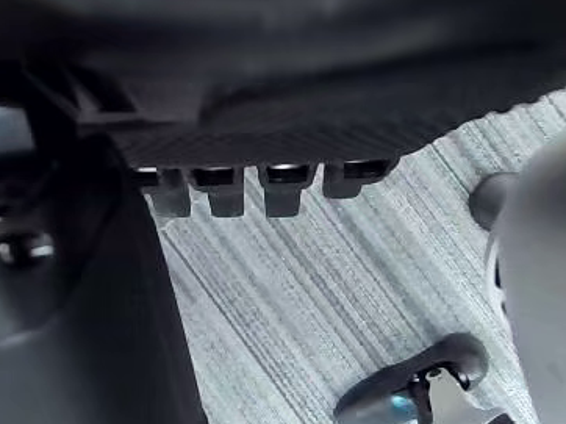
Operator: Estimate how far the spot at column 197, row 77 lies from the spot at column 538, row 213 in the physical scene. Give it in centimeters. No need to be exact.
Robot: My estimate is 9 cm.
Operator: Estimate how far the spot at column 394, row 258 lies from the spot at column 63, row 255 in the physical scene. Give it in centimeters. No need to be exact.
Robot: My estimate is 56 cm.
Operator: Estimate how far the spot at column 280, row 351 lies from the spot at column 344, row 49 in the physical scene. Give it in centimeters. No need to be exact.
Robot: My estimate is 58 cm.
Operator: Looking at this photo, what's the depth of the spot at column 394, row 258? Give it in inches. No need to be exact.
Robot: About 23 in from the camera.
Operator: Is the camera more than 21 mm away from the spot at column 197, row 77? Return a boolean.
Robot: True
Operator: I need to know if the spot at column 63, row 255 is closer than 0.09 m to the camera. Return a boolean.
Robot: True
